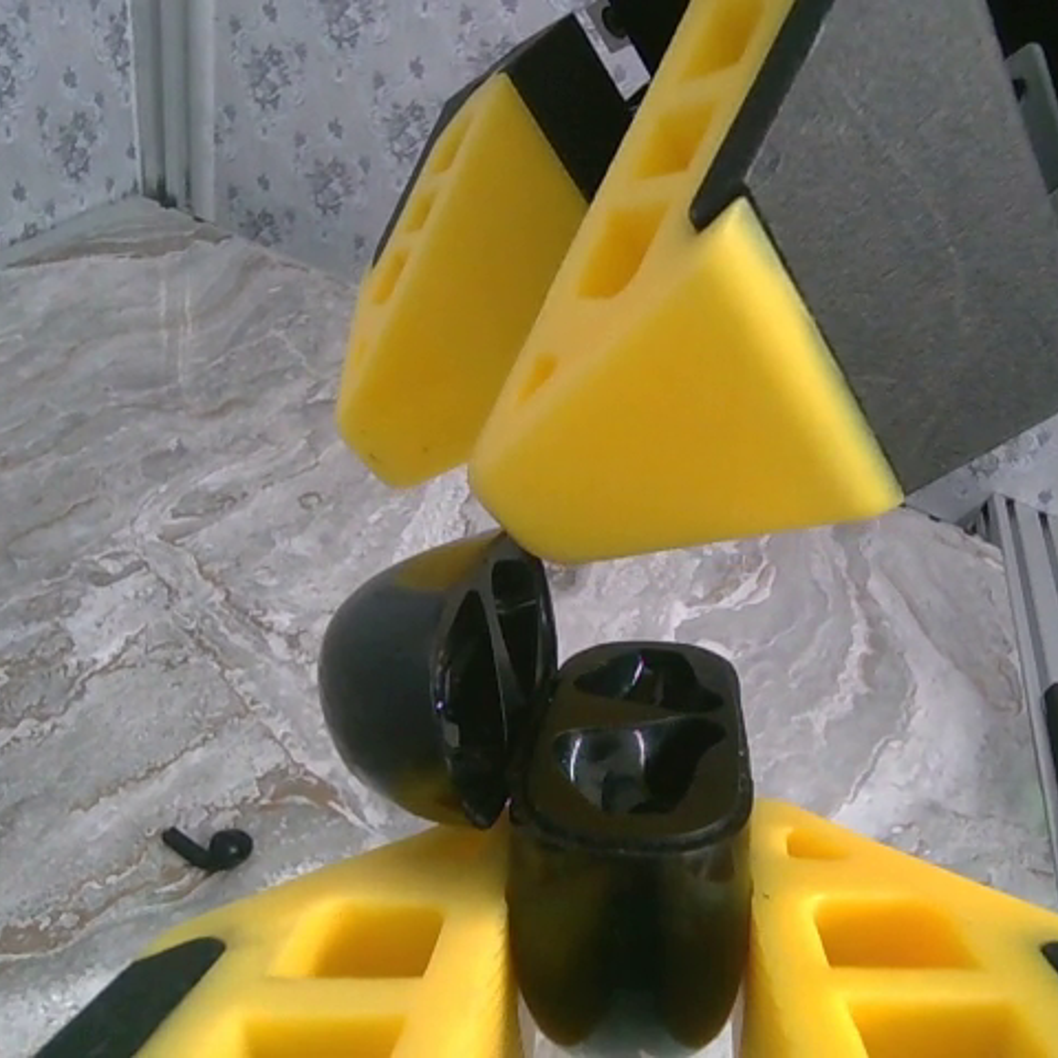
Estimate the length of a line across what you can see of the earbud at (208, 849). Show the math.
Real size ≈ 2.8 cm
Opposite edges: (172, 849), (249, 851)
Size in pixels = √((249 - 172)² + (851 - 849)²) = 77 px
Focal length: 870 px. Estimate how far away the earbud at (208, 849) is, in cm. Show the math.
Distance from the camera = focal length · real size / size in pixels = 870 · 2.8 / 77 = 31.6 cm
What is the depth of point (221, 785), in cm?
34.5
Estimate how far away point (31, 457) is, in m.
0.440
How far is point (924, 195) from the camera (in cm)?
7.3
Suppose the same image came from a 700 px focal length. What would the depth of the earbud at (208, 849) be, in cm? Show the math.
Distance from the camera = focal length · real size / size in pixels = 700 · 2.8 / 77 = 25.5 cm
